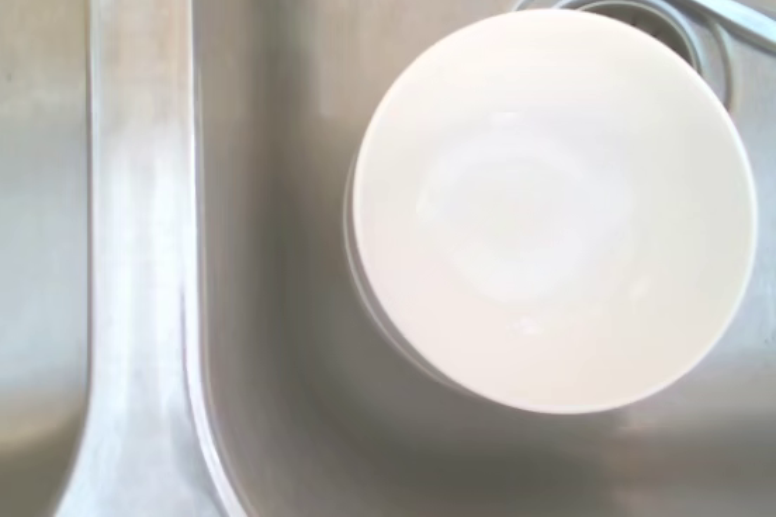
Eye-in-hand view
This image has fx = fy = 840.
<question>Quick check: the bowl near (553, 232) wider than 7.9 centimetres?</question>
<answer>yes</answer>
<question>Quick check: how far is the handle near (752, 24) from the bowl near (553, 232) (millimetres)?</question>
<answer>184</answer>
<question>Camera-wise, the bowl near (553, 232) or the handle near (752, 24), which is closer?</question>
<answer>bowl</answer>
